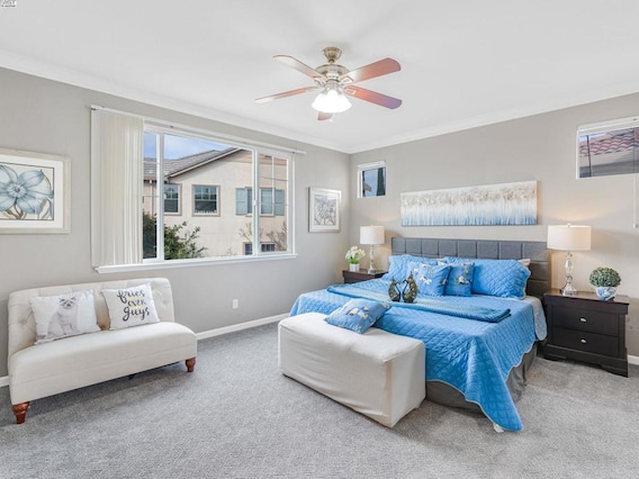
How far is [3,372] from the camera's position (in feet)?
9.93

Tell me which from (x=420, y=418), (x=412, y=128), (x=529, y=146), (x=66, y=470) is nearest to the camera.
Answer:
(x=66, y=470)

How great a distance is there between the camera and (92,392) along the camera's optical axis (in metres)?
2.87

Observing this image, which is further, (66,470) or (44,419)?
(44,419)

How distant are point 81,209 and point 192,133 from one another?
146cm

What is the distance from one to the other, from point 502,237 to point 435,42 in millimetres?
2577

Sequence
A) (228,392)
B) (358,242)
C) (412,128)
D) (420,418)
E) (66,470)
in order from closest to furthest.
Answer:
(66,470) → (420,418) → (228,392) → (412,128) → (358,242)

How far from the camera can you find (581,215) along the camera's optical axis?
3.58m

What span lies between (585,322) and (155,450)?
373cm

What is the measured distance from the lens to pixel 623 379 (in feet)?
9.60

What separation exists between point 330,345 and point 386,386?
1.80 feet

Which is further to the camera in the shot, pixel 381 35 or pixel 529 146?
pixel 529 146

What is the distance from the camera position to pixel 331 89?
9.02 ft

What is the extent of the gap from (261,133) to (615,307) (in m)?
4.42

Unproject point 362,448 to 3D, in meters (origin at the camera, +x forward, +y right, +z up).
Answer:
(2.09, 0.27, -1.27)

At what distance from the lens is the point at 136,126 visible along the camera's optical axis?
12.0 ft

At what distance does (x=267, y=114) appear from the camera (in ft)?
14.1

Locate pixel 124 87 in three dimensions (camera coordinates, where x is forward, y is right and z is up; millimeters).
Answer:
(3535, -1949, 1527)

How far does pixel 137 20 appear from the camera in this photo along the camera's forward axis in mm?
2433

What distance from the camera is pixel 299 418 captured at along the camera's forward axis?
244 centimetres

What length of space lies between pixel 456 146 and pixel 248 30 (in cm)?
316

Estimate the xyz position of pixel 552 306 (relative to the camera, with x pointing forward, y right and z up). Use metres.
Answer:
(3.38, 2.37, -0.68)

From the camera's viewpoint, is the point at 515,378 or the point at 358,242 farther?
the point at 358,242
